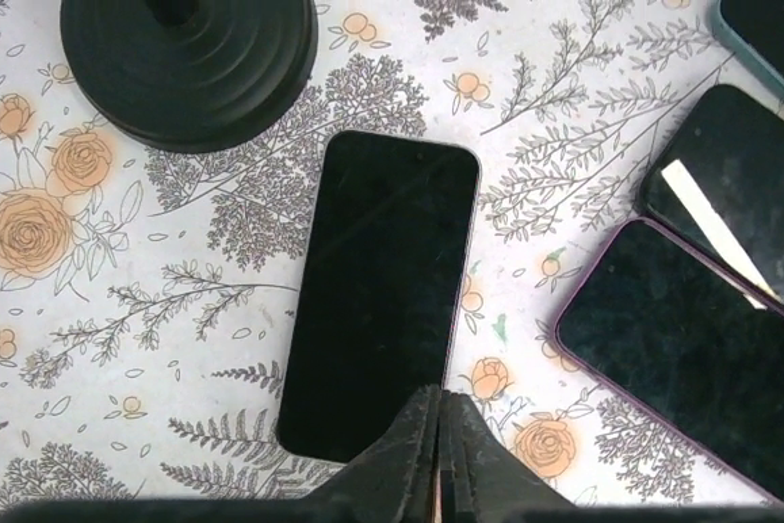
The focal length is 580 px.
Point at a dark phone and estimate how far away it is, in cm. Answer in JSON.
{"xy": [680, 335], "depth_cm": 25.4}
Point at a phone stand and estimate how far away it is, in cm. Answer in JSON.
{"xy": [190, 67], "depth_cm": 25.4}
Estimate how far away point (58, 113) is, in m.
0.268
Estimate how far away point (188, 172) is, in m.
0.267
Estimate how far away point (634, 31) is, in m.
0.272
